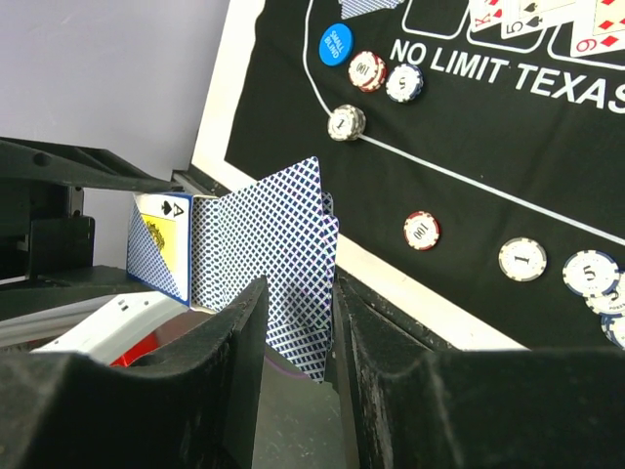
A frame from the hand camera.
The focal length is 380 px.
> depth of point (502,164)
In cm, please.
36.7
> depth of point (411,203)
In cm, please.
43.0
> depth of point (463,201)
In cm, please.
39.3
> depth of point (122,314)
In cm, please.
45.8
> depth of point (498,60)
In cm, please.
36.4
